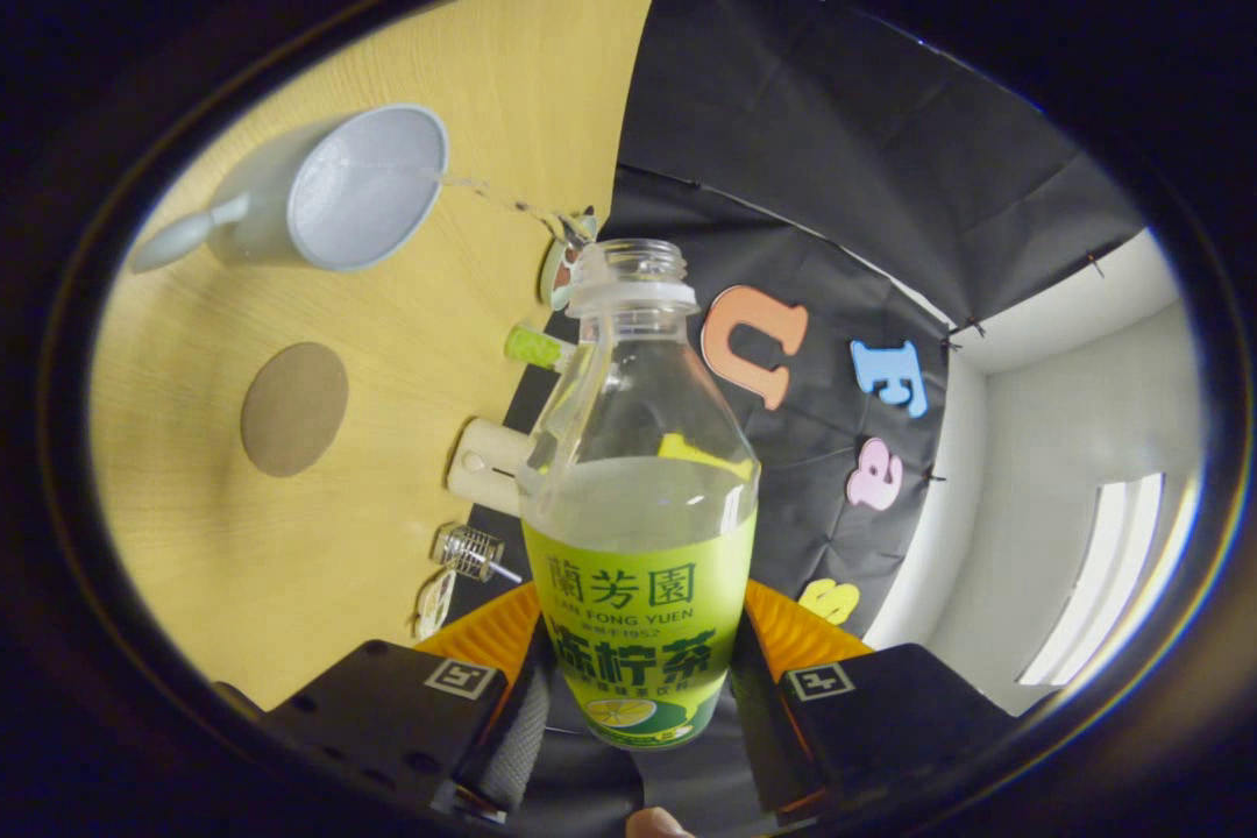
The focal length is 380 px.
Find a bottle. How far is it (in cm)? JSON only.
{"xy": [636, 478], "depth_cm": 7.9}
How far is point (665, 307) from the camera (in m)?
0.092
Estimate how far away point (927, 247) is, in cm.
82.6
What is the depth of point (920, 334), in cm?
108.6
